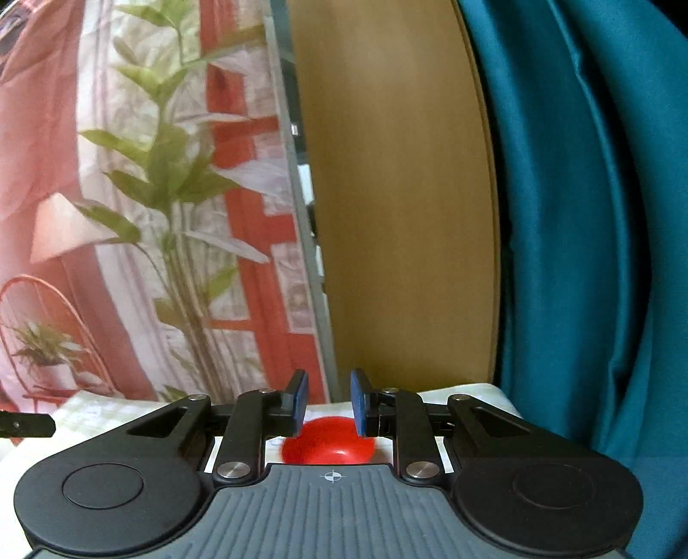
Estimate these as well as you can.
the surface at column 346, row 111 or the teal curtain at column 581, row 258 in front = teal curtain at column 581, row 258
the tan panel at column 400, row 215 observed depth (mm) = 491
the surface at column 199, row 109 or the surface at column 248, row 336 in front = surface at column 199, row 109
depth of the red bowl at column 331, row 443 (mm) = 397
Distance (the red bowl at column 331, row 443, the tan panel at column 400, row 215) (mm) = 353
measured distance the surface at column 97, row 202 to the teal curtain at column 581, row 258 (mm) = 799
the surface at column 346, row 111 / the surface at column 248, row 336 distance (mm) = 410
the surface at column 449, row 141 depth (from camera) (mm) = 437
